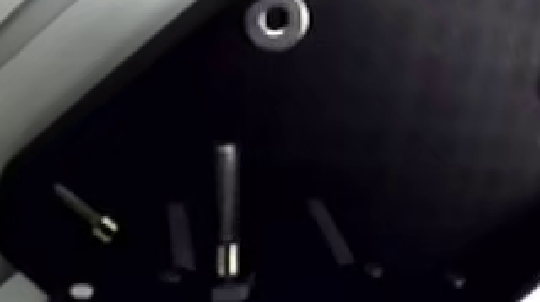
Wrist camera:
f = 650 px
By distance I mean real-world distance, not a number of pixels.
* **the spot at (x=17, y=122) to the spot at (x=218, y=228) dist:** 6.4 centimetres
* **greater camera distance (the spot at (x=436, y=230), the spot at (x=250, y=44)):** the spot at (x=436, y=230)
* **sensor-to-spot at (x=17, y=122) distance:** 16.8 centimetres
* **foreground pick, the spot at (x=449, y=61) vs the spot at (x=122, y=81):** the spot at (x=122, y=81)
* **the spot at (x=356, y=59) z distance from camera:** 18.3 centimetres
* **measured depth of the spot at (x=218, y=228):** 18.2 centimetres
